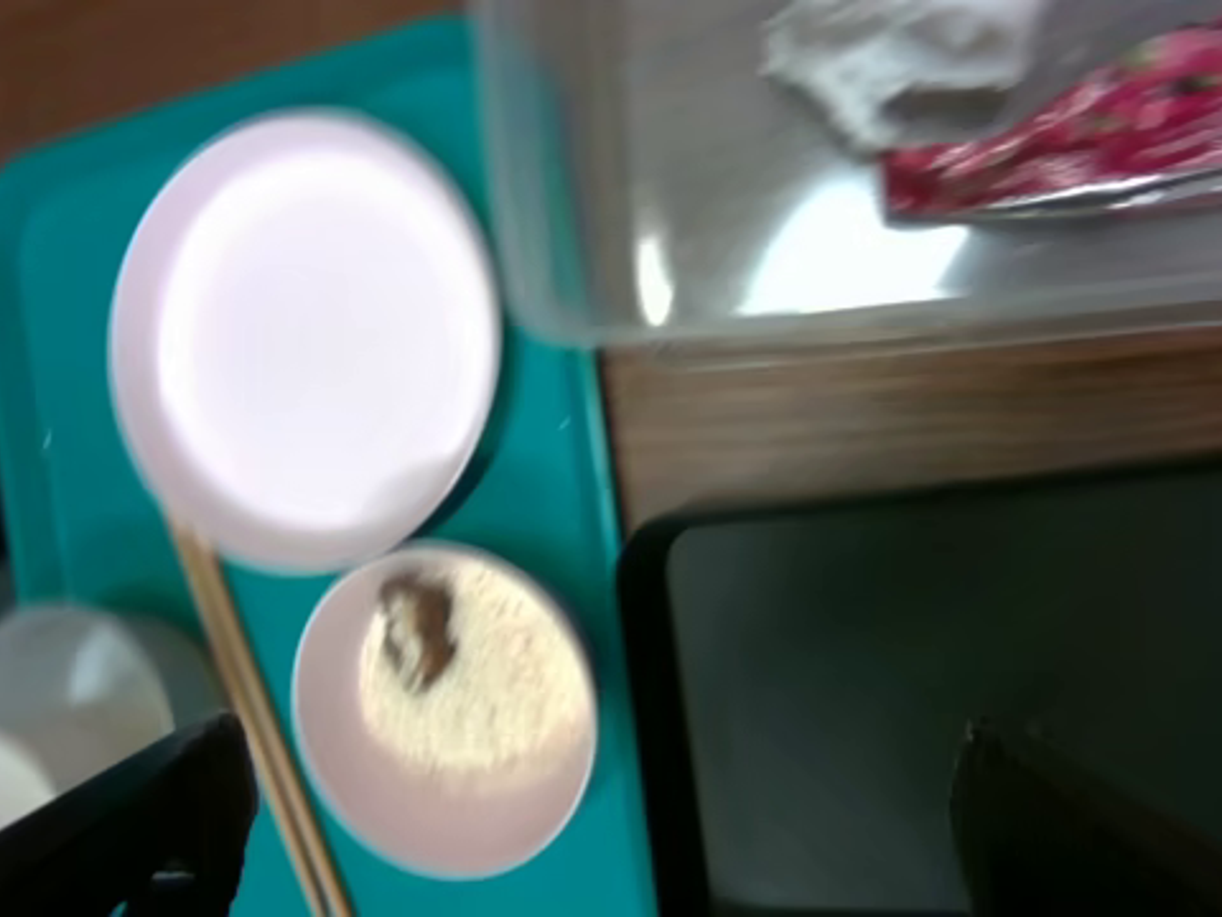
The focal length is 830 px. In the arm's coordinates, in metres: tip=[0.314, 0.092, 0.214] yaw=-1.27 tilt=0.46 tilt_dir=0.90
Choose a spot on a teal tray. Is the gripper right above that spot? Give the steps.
Teal tray: at (535, 508)
Going straight down, the gripper lands at: (760, 517)
Error right in the picture ≈ -0.090 m
Error up in the picture ≈ 0.001 m
Picture right, in the arm's axes = (cos(yaw), sin(yaw)) = (cos(-1.27), sin(-1.27)) = (0.296, -0.955)
Picture up, in the arm's axes = (-sin(yaw), cos(yaw)) = (0.955, 0.296)
Move = error right × picture right + error up × picture up = -0.090 × (0.296, -0.955) + 0.001 × (0.955, 0.296) = (-0.026, 0.086) m
Goal = tip + move = (0.314, 0.092) + (-0.026, 0.086) = (0.288, 0.178) m
Distance to move = √((-0.026)² + 0.086²) = 0.090 m
Lined up (within 0.02 m)? 0.090 ≥ 0.02, so no
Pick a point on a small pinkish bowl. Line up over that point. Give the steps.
Small pinkish bowl: at (456, 836)
Going straight down, the gripper lands at: (760, 517)
Error right in the picture ≈ -0.113 m
Error up in the picture ≈ -0.128 m
Picture right, in the arm's axes = (cos(yaw), sin(yaw)) = (cos(-1.27), sin(-1.27)) = (0.296, -0.955)
Picture up, in the arm's axes = (-sin(yaw), cos(yaw)) = (0.955, 0.296)
Move = error right × picture right + error up × picture up = -0.113 × (0.296, -0.955) + (-0.128) × (0.955, 0.296) = (-0.156, 0.070) m
Goal = tip + move = (0.314, 0.092) + (-0.156, 0.070) = (0.158, 0.162) m
Distance to move = √((-0.156)² + 0.070²) = 0.171 m
Already lined up (within 0.02 m)? 0.171 ≥ 0.02, so no
